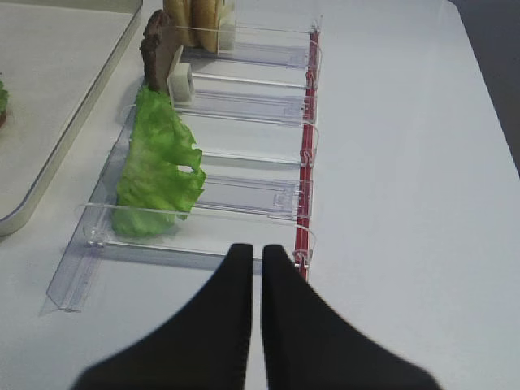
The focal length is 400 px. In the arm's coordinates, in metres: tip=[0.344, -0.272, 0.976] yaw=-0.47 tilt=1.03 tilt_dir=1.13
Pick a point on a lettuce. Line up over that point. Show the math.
Lettuce: pixel (152, 182)
Spot straight below the gripper: (270, 384)
Gap right in the image ≈ -0.087 m
Gap up in the image ≈ 0.130 m
Image right, in the arm's axes = (cos(yaw), sin(yaw)) = (cos(-0.47), sin(-0.47)) = (0.892, -0.453)
Image up, in the arm's axes = (-sin(yaw), cos(yaw)) = (0.453, 0.892)
Move = gap right × image right + gap up × image up = -0.087 × (0.892, -0.453) + 0.130 × (0.453, 0.892) = (-0.019, 0.155) m
New position = tip + move = (0.344, -0.272) + (-0.019, 0.155) = (0.325, -0.117) m
Distance to move = √((-0.019)² + 0.155²) = 0.156 m
Already lined up (within 0.02 m)? 0.156 ≥ 0.02, so no
